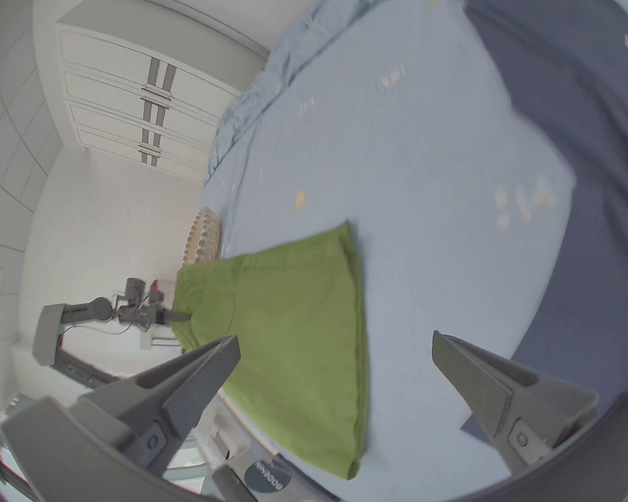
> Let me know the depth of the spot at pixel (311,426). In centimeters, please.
22 cm
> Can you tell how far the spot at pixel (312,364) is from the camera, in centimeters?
24 cm
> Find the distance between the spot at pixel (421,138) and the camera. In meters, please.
0.19 m
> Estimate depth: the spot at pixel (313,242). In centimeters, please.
29 cm
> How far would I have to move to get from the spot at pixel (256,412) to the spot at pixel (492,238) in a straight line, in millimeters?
396 mm
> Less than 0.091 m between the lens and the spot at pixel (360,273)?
no
